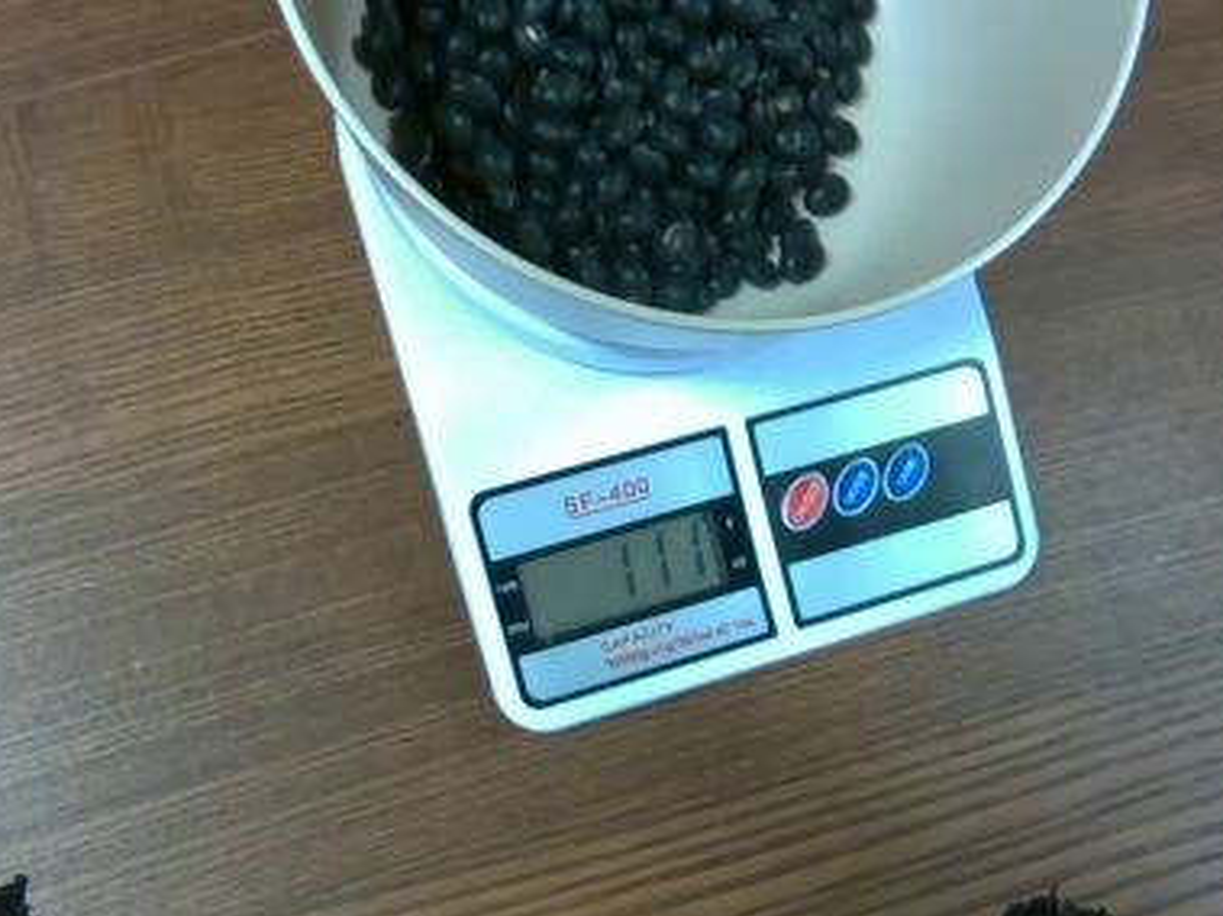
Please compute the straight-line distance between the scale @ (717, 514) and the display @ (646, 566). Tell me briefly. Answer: The Euclidean distance from the scale @ (717, 514) to the display @ (646, 566) measures 0.9 inches.
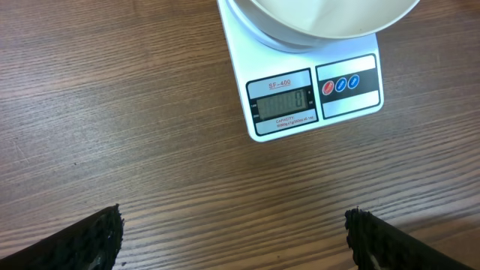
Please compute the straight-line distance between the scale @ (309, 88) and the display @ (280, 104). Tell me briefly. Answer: The Euclidean distance from the scale @ (309, 88) to the display @ (280, 104) measures 1.3 inches.
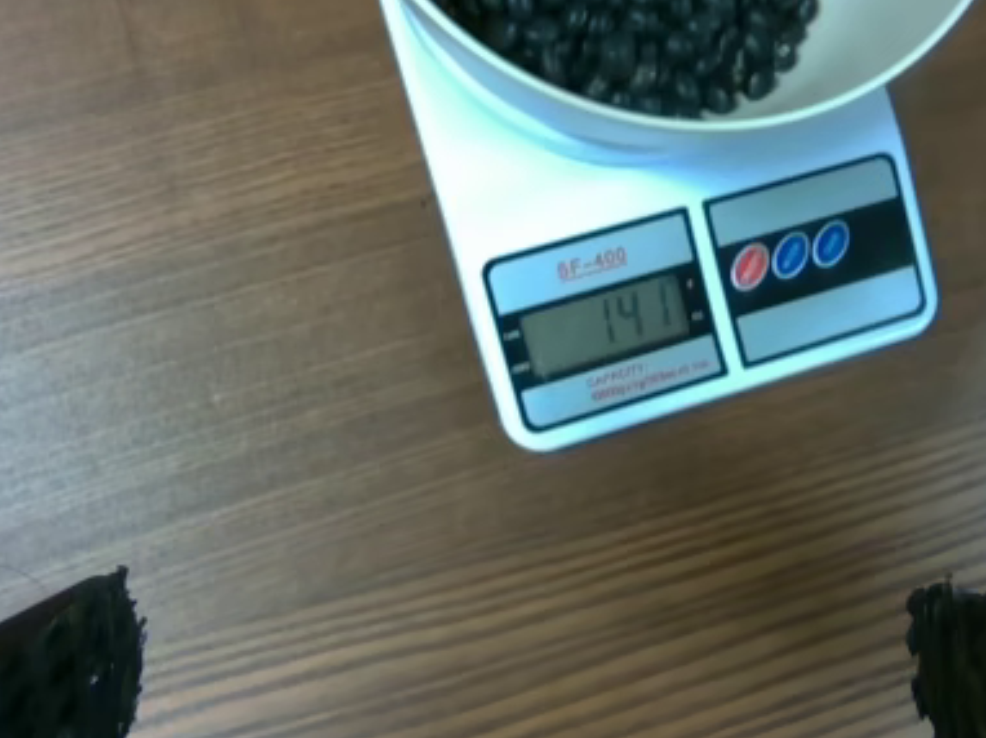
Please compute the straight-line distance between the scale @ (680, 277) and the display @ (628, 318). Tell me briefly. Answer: The Euclidean distance from the scale @ (680, 277) to the display @ (628, 318) measures 0.8 inches.
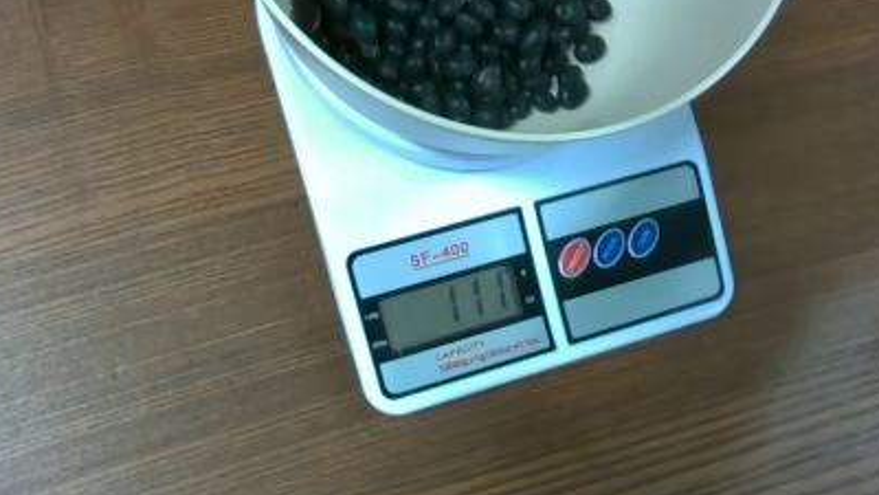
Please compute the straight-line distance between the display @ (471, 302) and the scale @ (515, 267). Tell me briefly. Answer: The Euclidean distance from the display @ (471, 302) to the scale @ (515, 267) measures 0.8 inches.
